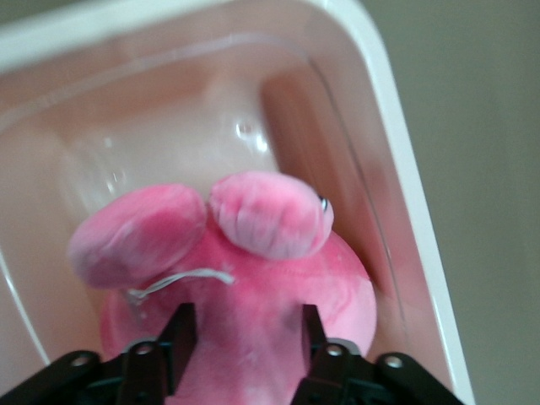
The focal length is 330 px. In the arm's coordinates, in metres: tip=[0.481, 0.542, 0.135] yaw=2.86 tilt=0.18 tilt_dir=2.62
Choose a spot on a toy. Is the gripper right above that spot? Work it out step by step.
Toy: at (254, 253)
Going straight down, the gripper lands at: (250, 321)
Offset right in the image ≈ 0.004 m
Offset up in the image ≈ 0.031 m
Image right, in the arm's axes = (cos(yaw), sin(yaw)) = (cos(2.86), sin(2.86)) = (-0.961, 0.278)
Image up, in the arm's axes = (-sin(yaw), cos(yaw)) = (-0.278, -0.961)
Move = offset right × image right + offset up × image up = 0.004 × (-0.961, 0.278) + 0.031 × (-0.278, -0.961) = (-0.012, -0.029) m
Target = tip + move = (0.481, 0.542) + (-0.012, -0.029) = (0.469, 0.513) m
Length of the move = √((-0.012)² + (-0.029)²) = 0.031 m
Lined up (within 0.02 m)? 0.031 ≥ 0.02, so no
